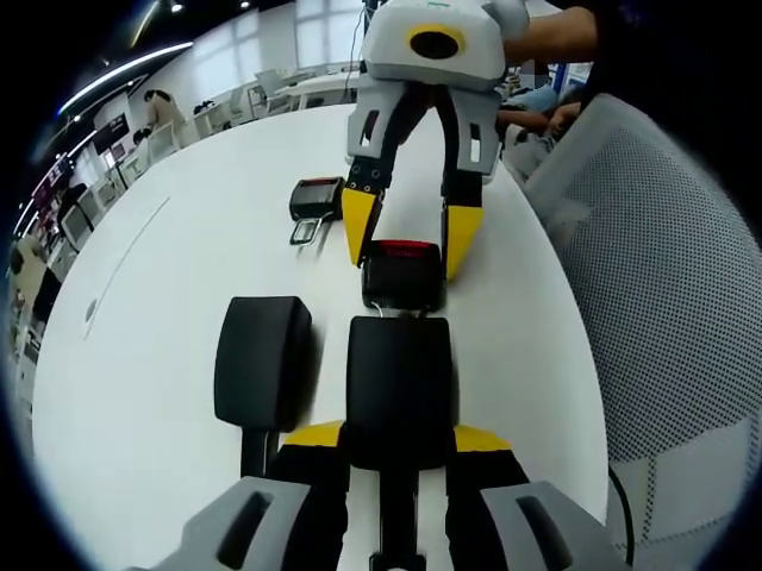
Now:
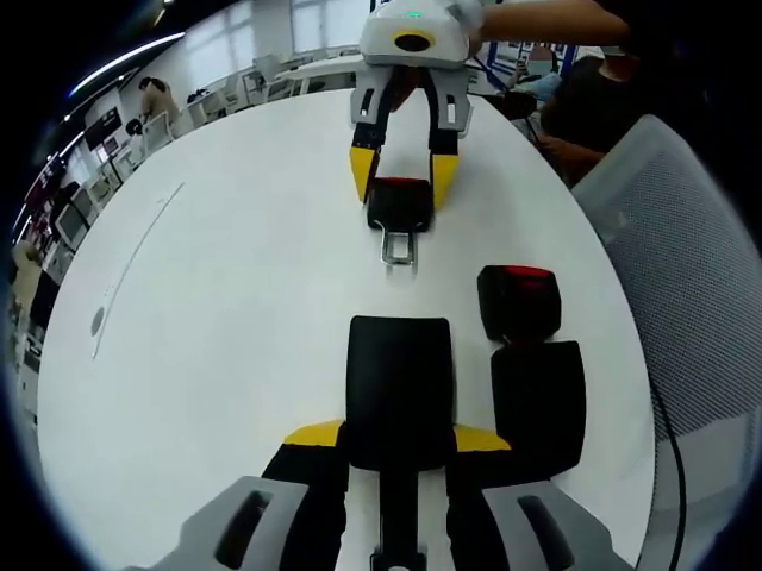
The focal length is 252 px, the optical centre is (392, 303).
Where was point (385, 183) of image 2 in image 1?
moved
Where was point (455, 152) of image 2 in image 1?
moved
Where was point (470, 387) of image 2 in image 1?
[341, 364]
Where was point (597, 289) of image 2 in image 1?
[529, 276]
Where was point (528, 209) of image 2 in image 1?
hidden
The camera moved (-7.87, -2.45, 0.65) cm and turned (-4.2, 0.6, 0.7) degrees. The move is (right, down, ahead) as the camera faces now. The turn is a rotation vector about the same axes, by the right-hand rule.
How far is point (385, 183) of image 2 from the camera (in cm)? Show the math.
Same point in image 1: it moved, so can't triangulate
Depth ≈ 19.2 cm
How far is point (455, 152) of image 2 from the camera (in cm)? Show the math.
Same point in image 1: it moved, so can't triangulate
Depth ≈ 17.5 cm
